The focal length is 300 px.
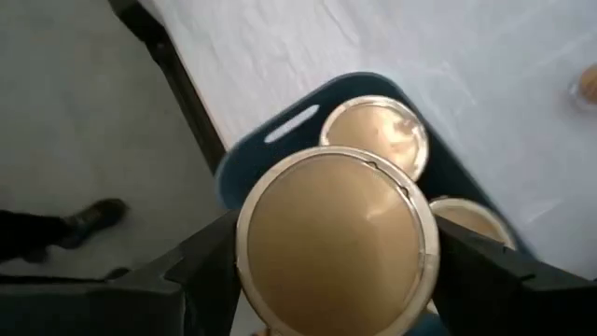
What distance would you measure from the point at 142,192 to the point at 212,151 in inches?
43.49

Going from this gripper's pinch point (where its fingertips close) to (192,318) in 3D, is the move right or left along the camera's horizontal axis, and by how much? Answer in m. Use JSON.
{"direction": "left", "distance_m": 0.034}

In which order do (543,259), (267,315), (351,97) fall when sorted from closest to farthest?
1. (267,315)
2. (351,97)
3. (543,259)

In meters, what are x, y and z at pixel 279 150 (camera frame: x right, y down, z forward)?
(-0.019, -0.015, 0.241)

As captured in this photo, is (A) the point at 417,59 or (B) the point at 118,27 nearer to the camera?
(A) the point at 417,59

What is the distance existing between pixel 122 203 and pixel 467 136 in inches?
51.93

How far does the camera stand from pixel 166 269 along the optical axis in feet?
0.203

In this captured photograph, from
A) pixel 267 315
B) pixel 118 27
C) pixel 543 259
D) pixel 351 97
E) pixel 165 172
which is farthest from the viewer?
pixel 118 27

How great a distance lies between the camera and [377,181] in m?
0.087

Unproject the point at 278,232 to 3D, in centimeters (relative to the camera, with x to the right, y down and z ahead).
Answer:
(-0.7, 1.8, 8.7)

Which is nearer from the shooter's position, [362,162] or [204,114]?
[362,162]

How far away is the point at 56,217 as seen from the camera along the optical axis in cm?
113.5

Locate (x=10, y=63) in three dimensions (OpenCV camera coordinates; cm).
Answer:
(-137.4, -49.7, 139.5)

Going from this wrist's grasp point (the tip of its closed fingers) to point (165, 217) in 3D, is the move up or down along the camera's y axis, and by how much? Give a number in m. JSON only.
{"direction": "down", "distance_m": 0.175}

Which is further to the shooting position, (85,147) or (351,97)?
(85,147)

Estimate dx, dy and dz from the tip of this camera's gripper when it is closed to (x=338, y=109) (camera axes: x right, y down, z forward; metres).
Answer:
(0.009, -0.051, 0.055)

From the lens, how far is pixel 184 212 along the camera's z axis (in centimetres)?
119.8

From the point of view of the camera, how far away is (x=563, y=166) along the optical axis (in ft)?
0.863

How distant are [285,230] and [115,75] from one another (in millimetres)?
1586

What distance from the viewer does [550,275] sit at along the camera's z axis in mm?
61

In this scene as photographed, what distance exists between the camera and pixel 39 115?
52.55 inches

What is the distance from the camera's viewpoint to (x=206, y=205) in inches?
46.96

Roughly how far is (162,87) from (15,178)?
0.741 m

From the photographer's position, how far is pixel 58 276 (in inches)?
46.62

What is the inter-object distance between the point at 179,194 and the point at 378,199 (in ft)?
4.095

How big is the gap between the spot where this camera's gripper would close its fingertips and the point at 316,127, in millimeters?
143

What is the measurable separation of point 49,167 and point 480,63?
5.305 ft
